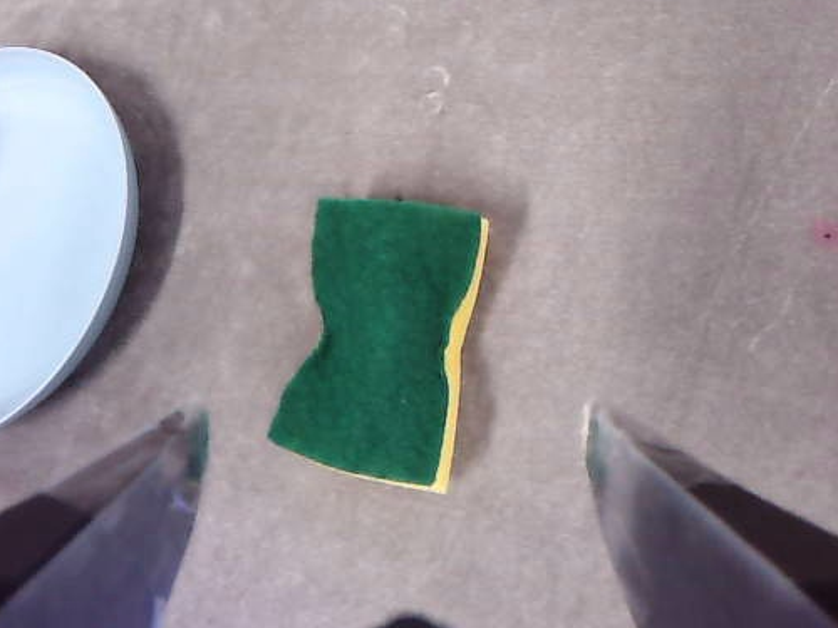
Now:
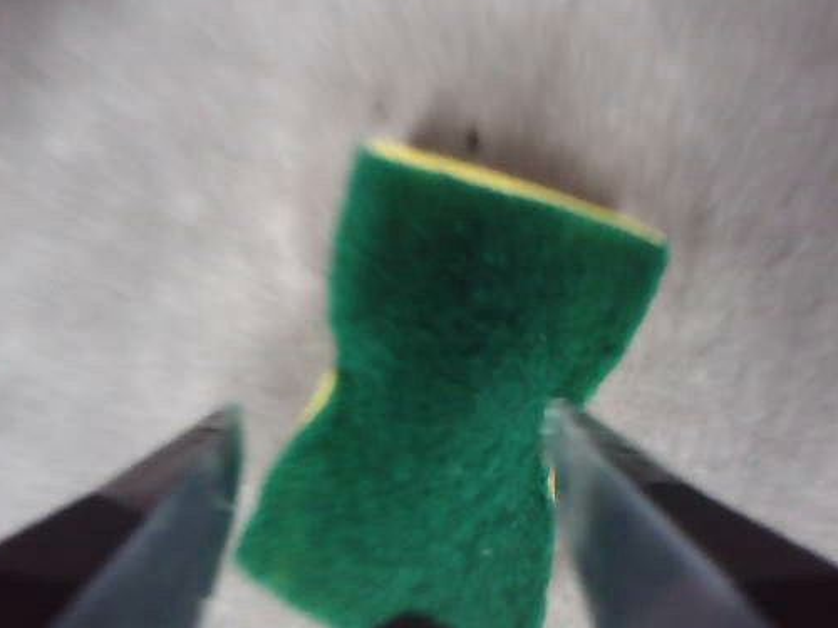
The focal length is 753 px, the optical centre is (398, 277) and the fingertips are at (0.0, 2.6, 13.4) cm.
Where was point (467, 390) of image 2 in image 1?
[383, 310]
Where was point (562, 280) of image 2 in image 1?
[426, 243]
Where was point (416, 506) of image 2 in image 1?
[362, 380]
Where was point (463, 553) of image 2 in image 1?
[390, 402]
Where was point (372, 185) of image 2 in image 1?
[326, 214]
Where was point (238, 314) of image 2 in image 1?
[275, 324]
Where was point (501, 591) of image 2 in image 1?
[414, 422]
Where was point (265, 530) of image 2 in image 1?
[285, 414]
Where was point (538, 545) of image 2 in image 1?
[434, 394]
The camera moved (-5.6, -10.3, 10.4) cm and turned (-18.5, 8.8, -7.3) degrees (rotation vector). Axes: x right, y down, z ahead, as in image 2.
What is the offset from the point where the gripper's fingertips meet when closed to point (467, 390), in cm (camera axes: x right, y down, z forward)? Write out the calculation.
Match in image 1: (383, 310)
Lens distortion: small
Without the rotation = (383, 310) rotated by (18.5, -8.8, 7.3) degrees = (274, 50)
Parallax in y = 50 - 390 = -340 px
Pixels from centre = 50 - 277 = -227 px
Depth = (focal length * move down - pixels from centre * move ahead) / parallax = (753 * (-10.3) - (-227) * 10.4) / (-340) = (-7755.9 - (-2360.8)) / (-340) = -5395.1 / (-340) = 15.9 cm
Right of the camera = (x - centre x) * depth / focal length = (467 - 398) * 15.9 / 753 = 1.5 cm
Down from the camera = (y - centre y) * depth / focal length = (390 - 277) * 15.9 / 753 = 2.4 cm
Offset = (right, down, depth) - fingertips = (1.5, 2.4, 15.9) - (0.0, 2.6, 13.4) = (1.5, -0.2, 2.5) cm
Would closing now pinch that exact spot? no
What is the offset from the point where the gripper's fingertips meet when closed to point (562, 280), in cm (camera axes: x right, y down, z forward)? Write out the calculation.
Match in image 1: (426, 243)
Lens distortion: small
Without the rotation = (426, 243) rotated by (18.5, -8.8, 7.3) degrees = (328, -18)
Parallax in y = -18 - 280 = -298 px
Pixels from centre = -18 - 277 = -295 px
Depth = (focal length * move down - pixels from centre * move ahead) / parallax = (753 * (-10.3) - (-295) * 10.4) / (-298) = (-7755.9 - (-3068)) / (-298) = -4687.9 / (-298) = 15.7 cm
Right of the camera = (x - centre x) * depth / focal length = (562 - 398) * 15.7 / 753 = 3.4 cm
Down from the camera = (y - centre y) * depth / focal length = (280 - 277) * 15.7 / 753 = 0.1 cm
Offset = (right, down, depth) - fingertips = (3.4, 0.1, 15.7) - (0.0, 2.6, 13.4) = (3.4, -2.5, 2.3) cm
Would closing now pinch that exact spot? no
